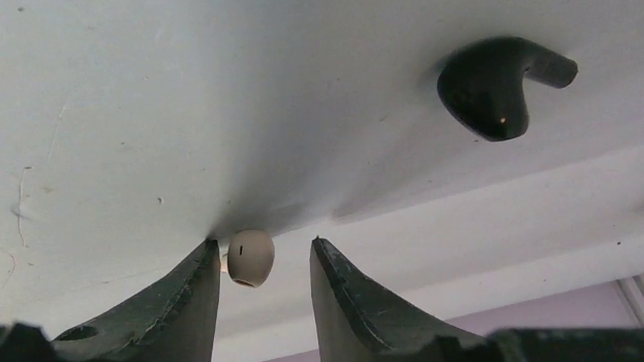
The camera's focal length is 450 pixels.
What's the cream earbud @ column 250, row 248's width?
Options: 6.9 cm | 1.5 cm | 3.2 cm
1.5 cm

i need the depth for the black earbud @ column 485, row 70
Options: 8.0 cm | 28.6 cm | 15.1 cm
8.0 cm

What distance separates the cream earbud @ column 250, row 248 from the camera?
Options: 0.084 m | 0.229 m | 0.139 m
0.139 m

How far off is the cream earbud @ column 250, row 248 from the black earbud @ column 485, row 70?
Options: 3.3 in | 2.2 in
3.3 in

